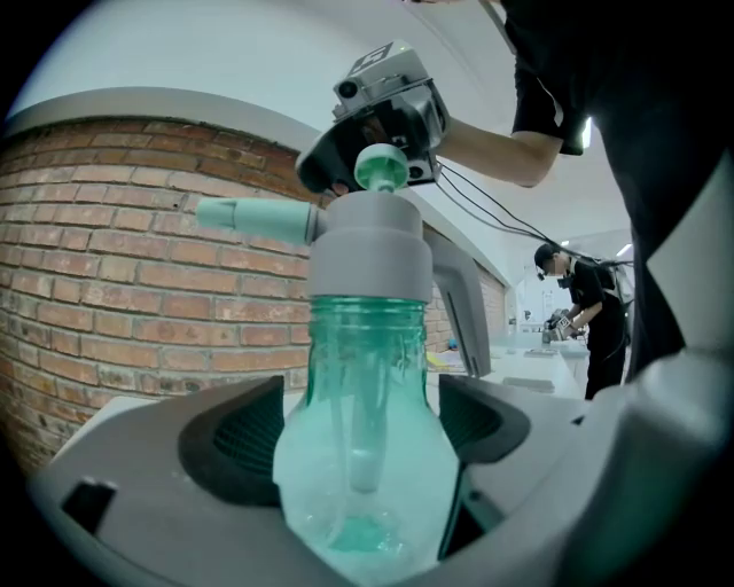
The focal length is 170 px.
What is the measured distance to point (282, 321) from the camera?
406mm

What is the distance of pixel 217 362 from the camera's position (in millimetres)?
299

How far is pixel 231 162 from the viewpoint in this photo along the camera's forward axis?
1.073 feet

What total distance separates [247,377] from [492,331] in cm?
225.5

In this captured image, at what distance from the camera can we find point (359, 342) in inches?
2.43

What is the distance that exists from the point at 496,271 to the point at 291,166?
1.98 metres

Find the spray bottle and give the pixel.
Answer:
(368,459)

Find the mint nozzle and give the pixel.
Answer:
[248,213]

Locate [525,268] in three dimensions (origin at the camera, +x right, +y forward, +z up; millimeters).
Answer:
(2923, 2475, 455)

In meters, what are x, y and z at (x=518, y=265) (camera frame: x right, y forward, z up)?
(2.532, 2.289, 0.468)

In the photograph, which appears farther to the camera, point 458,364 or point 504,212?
point 504,212

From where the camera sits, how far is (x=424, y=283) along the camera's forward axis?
0.225ft

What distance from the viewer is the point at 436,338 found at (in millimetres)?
856

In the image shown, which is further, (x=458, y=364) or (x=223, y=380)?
(x=458, y=364)

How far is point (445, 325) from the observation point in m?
0.93

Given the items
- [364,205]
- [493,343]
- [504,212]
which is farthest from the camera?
[504,212]

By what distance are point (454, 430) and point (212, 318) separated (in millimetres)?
445

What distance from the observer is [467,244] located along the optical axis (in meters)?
1.02

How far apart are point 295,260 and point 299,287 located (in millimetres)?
72
